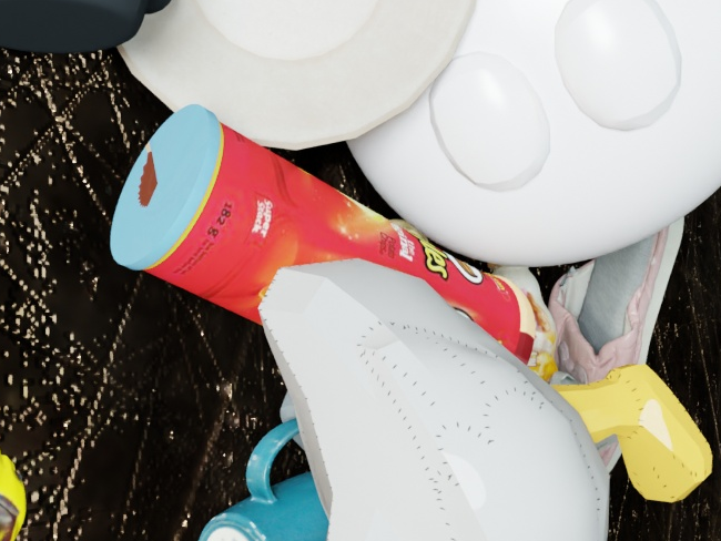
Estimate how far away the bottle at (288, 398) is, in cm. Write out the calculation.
Opposite edges: (410, 223), (289, 421)
Actual size parallel to the image plane ~ 14.2 cm
Size in pixels = sqrt((410 - 289)**2 + (421 - 223)**2) = 232 px
Focal length ~ 1020 px
Depth = focal length * actual size / size in pixels = 1020 * 14.2 / 232 = 62.4 cm
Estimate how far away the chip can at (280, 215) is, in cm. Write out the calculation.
Opposite edges: (133, 164), (552, 372)
Actual size parallel to the image plane ~ 23.9 cm
Size in pixels = sqrt((552 - 133)**2 + (372 - 164)**2) = 468 px
Depth = focal length * actual size / size in pixels = 1020 * 23.9 / 468 = 52.1 cm
